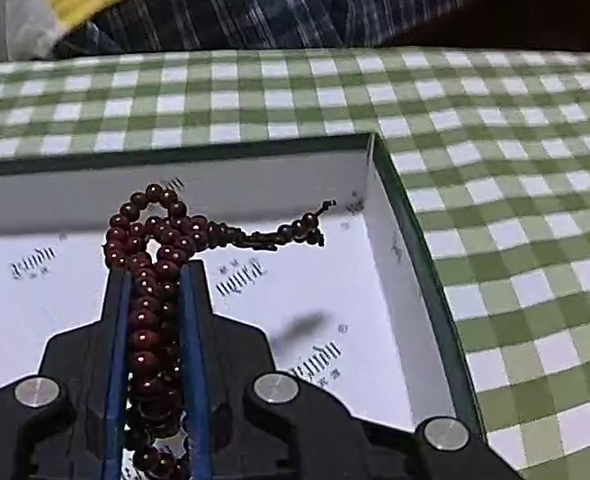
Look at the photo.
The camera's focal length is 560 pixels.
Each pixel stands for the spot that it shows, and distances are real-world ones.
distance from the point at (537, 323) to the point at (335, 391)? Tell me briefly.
Straight line: 80 mm.
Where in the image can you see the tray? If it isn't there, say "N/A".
(398, 212)
